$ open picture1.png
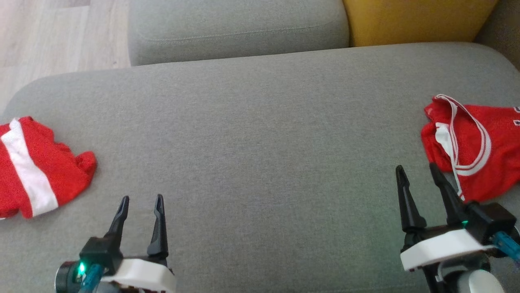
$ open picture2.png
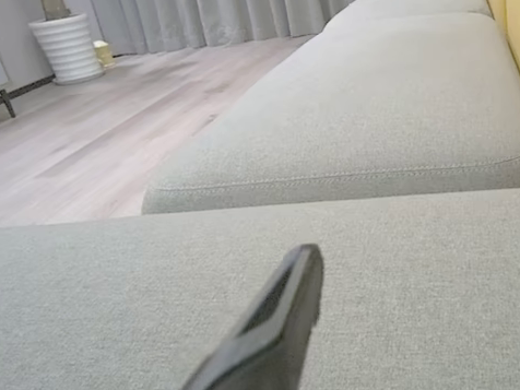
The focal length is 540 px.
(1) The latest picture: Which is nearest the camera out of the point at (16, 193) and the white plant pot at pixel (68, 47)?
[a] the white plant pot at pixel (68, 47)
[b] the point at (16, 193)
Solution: [b] the point at (16, 193)
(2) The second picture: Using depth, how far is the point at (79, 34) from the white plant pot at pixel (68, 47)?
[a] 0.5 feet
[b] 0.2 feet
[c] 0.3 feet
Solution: [c] 0.3 feet
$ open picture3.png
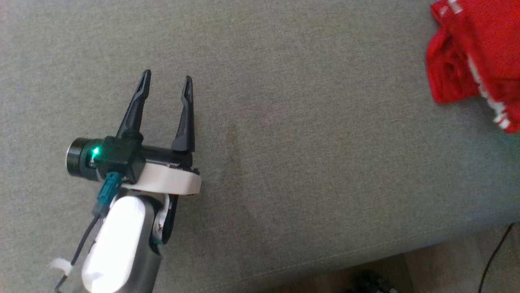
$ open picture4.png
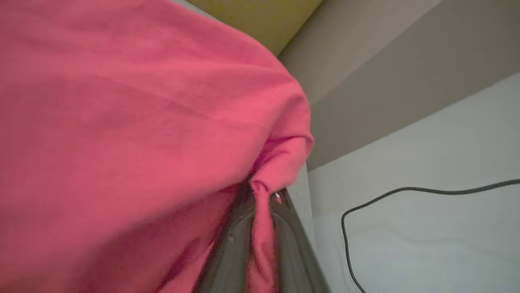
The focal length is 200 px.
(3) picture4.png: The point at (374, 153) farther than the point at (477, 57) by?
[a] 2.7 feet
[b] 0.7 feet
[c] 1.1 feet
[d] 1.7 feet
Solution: [b] 0.7 feet
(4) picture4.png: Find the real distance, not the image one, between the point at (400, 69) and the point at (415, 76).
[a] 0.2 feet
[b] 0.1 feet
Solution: [b] 0.1 feet
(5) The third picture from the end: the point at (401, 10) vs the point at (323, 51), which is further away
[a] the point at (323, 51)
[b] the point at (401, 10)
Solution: [b] the point at (401, 10)
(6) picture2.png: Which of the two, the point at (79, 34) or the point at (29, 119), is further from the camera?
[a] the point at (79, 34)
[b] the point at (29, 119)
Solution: [a] the point at (79, 34)
